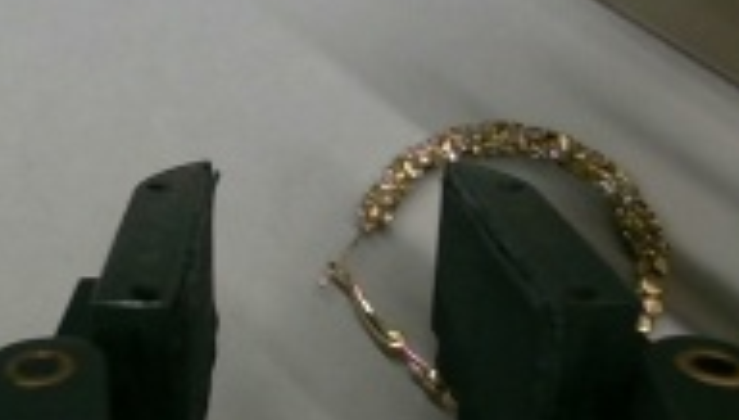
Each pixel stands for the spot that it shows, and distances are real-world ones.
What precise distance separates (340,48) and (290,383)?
0.058 meters

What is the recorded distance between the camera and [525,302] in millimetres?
76

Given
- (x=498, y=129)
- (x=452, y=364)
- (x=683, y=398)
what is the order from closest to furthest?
(x=683, y=398), (x=452, y=364), (x=498, y=129)

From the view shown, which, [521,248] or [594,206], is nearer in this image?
[521,248]

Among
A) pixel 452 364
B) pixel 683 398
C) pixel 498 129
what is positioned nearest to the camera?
pixel 683 398

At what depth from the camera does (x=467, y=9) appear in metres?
0.146

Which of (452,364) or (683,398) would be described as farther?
(452,364)

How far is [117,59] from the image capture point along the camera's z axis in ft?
0.467

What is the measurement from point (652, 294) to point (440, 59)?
0.049 metres

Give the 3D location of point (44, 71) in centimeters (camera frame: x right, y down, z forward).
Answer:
(-5.8, -2.5, 14.2)

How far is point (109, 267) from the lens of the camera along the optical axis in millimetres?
74

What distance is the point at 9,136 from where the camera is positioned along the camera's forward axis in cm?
13.6

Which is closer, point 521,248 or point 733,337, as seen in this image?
point 521,248

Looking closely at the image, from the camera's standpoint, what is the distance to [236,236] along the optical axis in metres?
0.128

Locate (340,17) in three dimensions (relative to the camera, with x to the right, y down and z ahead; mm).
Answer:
(-5, -34, 146)

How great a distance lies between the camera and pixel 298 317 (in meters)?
0.123

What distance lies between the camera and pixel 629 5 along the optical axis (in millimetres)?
103

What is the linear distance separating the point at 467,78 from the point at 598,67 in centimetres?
2.1

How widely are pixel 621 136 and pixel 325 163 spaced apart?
46 mm

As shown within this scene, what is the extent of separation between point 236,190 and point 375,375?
0.118ft

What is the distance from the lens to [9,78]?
0.141m

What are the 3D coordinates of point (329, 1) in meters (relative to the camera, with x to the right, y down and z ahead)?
(-0.007, -0.037, 0.147)

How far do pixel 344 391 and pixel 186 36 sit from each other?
68 millimetres
